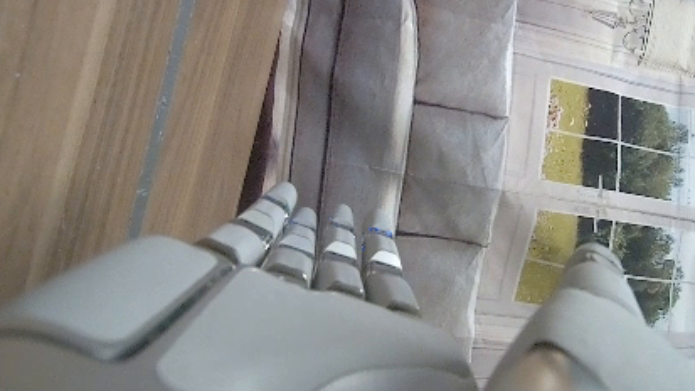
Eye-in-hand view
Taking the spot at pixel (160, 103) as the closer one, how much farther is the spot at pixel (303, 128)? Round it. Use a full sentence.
How much farther the spot at pixel (303, 128) is than the spot at pixel (160, 103) from the camera: 27 centimetres.
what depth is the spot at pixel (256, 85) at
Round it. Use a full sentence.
The scene depth at the spot at pixel (256, 85) is 54 centimetres.
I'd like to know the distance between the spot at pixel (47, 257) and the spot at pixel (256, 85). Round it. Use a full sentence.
The distance separating the spot at pixel (47, 257) and the spot at pixel (256, 85) is roughly 35 centimetres.
